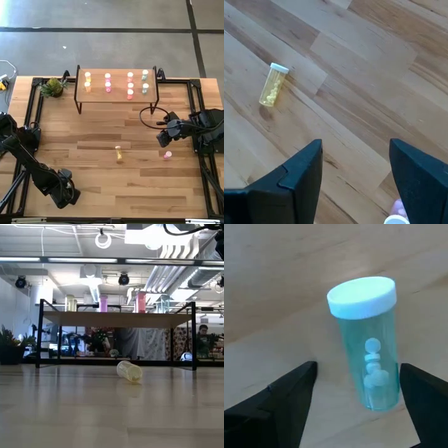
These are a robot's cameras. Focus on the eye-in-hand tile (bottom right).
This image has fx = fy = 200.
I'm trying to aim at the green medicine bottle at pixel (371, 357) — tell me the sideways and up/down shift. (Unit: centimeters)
right 0.3, then up 1.7
